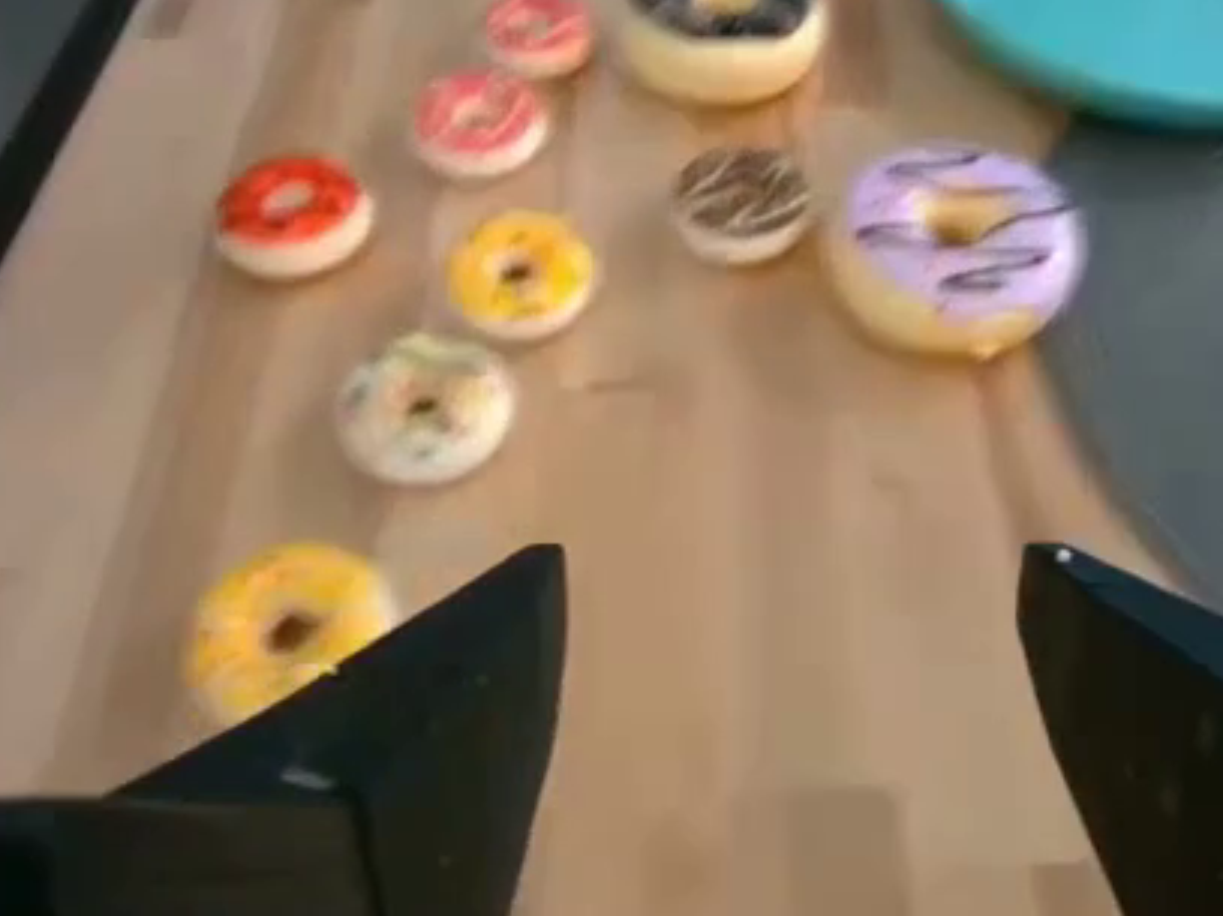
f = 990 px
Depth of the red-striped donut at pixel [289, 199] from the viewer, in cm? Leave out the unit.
32.0
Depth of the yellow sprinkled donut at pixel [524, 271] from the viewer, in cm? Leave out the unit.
31.8
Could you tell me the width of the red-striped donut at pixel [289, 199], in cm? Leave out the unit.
4.4
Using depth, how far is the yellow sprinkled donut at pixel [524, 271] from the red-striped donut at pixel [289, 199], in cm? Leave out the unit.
8.1
